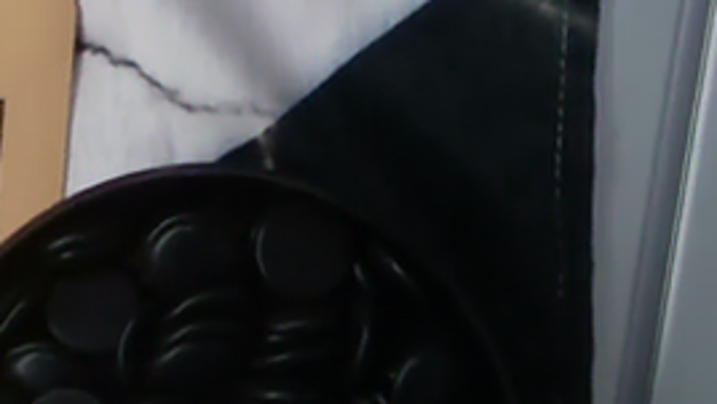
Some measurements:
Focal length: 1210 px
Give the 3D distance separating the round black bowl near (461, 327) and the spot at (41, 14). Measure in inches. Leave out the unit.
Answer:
4.9
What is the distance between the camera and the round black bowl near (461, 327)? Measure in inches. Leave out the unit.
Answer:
10.1
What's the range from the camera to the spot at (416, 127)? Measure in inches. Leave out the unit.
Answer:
11.6
